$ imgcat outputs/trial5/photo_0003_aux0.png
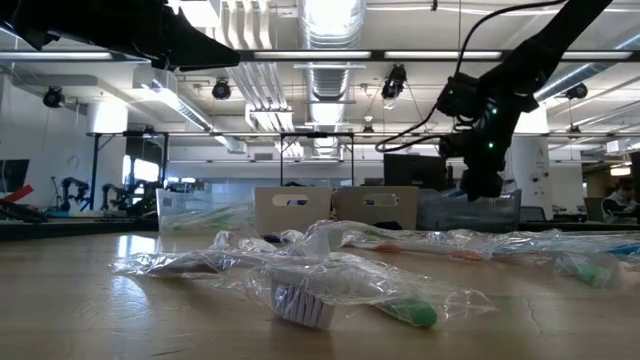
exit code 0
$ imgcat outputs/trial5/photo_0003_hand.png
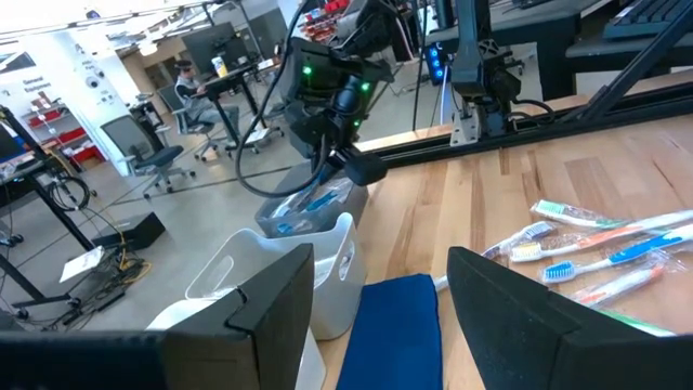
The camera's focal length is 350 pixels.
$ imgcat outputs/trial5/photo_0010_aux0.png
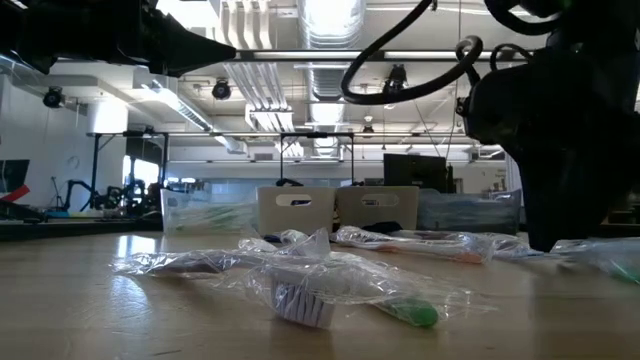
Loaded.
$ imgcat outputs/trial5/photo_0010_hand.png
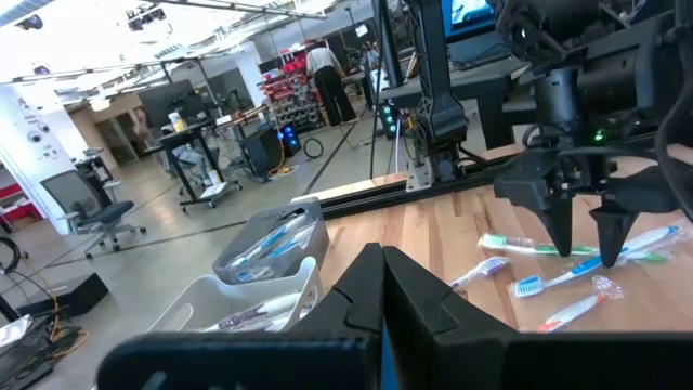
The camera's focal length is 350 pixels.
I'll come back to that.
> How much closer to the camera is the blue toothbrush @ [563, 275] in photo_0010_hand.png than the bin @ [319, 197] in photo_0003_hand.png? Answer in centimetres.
20.7
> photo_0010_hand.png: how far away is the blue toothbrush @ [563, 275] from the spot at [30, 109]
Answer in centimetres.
620.0
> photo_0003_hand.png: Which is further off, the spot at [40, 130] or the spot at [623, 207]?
spot at [40, 130]
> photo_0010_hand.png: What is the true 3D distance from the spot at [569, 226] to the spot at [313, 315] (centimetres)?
43.0
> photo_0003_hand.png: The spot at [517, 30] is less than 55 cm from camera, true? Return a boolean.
False
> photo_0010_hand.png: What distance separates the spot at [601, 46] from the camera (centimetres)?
29.3
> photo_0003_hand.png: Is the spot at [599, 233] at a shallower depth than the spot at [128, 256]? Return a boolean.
True
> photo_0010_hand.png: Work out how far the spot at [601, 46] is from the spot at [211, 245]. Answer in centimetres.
322.9
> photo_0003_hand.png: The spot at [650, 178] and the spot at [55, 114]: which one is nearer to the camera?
spot at [650, 178]
